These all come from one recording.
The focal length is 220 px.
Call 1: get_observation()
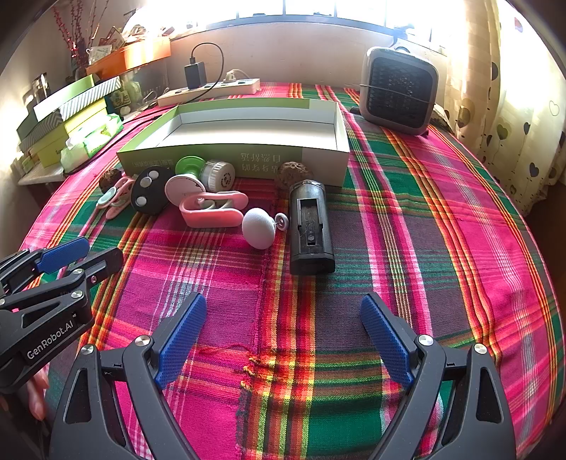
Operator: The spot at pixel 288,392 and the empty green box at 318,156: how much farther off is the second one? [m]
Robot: roughly 0.074 m
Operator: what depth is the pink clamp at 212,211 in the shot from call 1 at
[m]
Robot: roughly 0.140 m
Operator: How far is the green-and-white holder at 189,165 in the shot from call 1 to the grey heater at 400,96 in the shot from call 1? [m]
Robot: roughly 0.290 m
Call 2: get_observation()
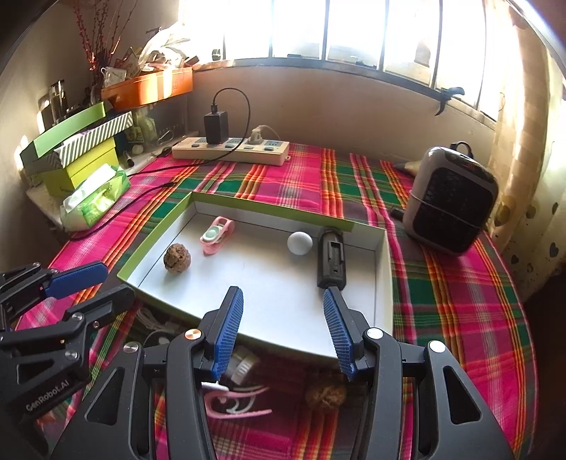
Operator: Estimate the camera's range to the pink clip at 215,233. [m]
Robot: roughly 0.221 m
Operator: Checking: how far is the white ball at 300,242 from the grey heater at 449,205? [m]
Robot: roughly 0.188 m
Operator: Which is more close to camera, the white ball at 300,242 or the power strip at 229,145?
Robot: the white ball
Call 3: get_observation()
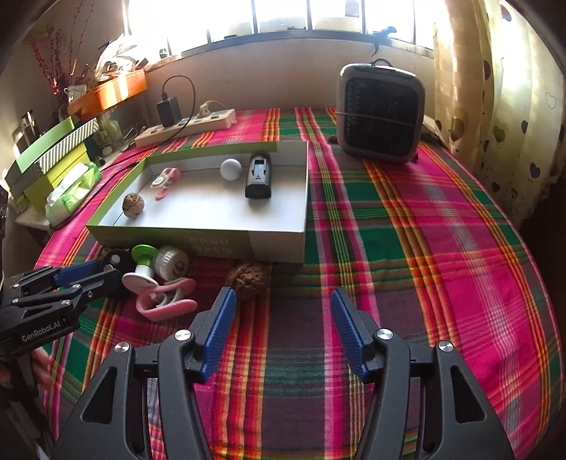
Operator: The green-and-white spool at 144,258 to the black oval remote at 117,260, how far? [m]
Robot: roughly 0.036 m
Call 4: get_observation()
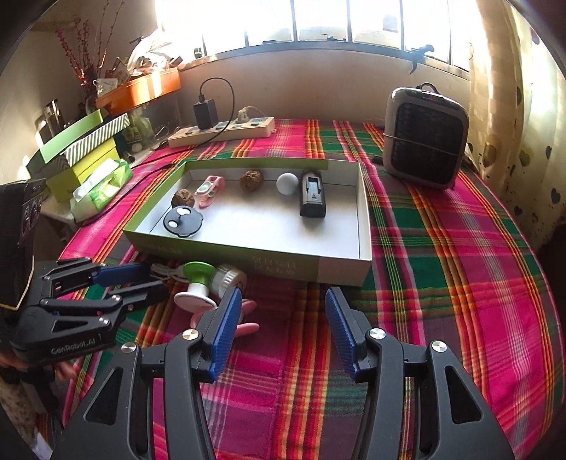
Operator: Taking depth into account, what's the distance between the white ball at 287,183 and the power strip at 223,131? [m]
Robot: roughly 0.267 m
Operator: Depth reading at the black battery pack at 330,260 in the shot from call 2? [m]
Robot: roughly 0.202 m
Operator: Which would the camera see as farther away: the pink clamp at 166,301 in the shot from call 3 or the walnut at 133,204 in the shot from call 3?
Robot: the walnut
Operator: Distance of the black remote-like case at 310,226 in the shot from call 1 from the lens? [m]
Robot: roughly 0.126 m
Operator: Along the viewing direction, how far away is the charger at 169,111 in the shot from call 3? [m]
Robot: roughly 0.380 m
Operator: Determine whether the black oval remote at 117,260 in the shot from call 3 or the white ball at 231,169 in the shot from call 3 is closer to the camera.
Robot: the black oval remote
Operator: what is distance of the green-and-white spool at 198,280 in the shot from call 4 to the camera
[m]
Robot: roughly 0.154 m
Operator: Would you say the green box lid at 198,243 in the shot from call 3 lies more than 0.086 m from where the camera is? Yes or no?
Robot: yes
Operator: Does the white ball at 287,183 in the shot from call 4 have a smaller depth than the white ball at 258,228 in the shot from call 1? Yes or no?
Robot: no
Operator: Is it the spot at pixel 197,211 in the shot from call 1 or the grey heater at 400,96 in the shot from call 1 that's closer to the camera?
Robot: the spot at pixel 197,211 in the shot from call 1
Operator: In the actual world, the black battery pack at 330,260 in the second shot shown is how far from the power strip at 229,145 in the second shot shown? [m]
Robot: roughly 0.320 m
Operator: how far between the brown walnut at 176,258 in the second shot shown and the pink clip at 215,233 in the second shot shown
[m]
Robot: roughly 0.050 m
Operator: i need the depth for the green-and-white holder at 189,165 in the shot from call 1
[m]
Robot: roughly 0.161 m
